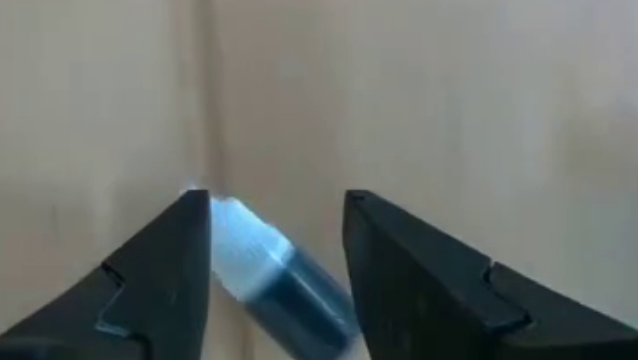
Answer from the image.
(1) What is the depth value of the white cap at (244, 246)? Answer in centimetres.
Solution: 13.3 cm.
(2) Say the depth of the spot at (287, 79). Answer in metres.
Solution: 0.140 m.
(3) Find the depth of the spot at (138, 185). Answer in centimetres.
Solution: 13.4 cm.
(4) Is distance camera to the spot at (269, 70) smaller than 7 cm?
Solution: No.
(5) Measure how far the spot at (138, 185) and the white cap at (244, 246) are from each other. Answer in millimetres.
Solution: 29 mm.
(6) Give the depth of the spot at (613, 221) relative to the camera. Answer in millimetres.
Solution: 158 mm.
